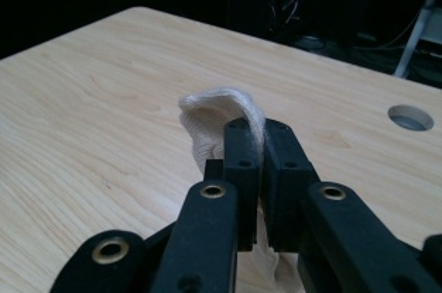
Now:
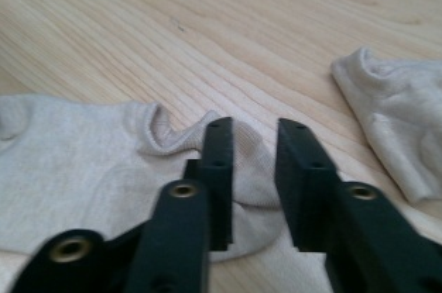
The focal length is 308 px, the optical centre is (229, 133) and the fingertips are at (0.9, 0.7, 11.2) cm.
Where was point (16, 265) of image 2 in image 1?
out of view
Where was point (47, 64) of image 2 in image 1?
[3, 226]
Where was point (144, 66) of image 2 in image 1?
[77, 223]
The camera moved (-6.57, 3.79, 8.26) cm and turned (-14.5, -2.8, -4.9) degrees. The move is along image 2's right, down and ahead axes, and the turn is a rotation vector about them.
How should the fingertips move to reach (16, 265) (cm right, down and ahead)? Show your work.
In image 1: out of view, so can't triangulate
Depth ~ 11.8 cm
Right of the camera = (x - centre x) * depth / focal length = (16 - 229) * 11.8 / 308 = -8.2 cm
Down from the camera = (y - centre y) * depth / focal length = (265 - 133) * 11.8 / 308 = 5.1 cm
From the fingertips = (right, down, depth) - fingertips = (-8.2, 5.1, 11.8) - (0.9, 0.7, 11.2) = (-9.1, 4.4, 0.6) cm
Between the fingers? no
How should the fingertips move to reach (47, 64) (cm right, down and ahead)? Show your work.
In image 1: (3, 226)
Lens distortion: small
Corrected for the turn = (3, 226) rotated by (14.5, 2.8, 4.9) degrees = (29, 126)
Disparity in y = 126 - 64 = 62 px
Pixels from centre = 126 - 133 = -7 px
Depth = (focal length * move down - pixels from centre * move ahead) / disparity = (308 * 3.79 - (-7) * 8.26) / 62 = (1167.32 - (-57.82)) / 62 = 1225.14 / 62 = 19.8 cm
Right of the camera = (x - centre x) * depth / focal length = (47 - 229) * 19.8 / 308 = -11.7 cm
Down from the camera = (y - centre y) * depth / focal length = (64 - 133) * 19.8 / 308 = -4.4 cm
From the fingertips = (right, down, depth) - fingertips = (-11.7, -4.4, 19.8) - (0.9, 0.7, 11.2) = (-12.6, -5.1, 8.6) cm
Between the fingers? no
